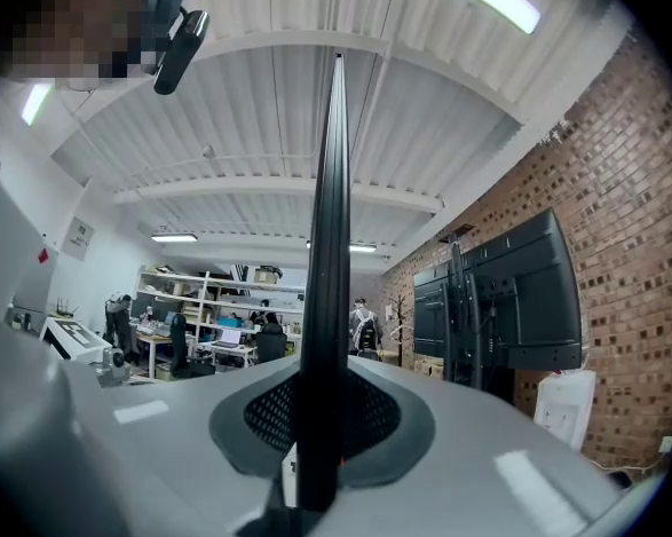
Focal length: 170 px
Prompt: For this image, determine the depth of the surface at (273, 186). Answer in a sentence.
Response: The surface at (273, 186) appears at a camera distance of 1.64 meters.

Prompt: distance from camera to the surface at (394, 265)? Answer in a sentence.
Response: In this image, the depth of the surface at (394, 265) is roughly 3.02 meters.

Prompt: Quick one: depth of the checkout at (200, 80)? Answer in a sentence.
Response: The camera can't see the checkout from here.

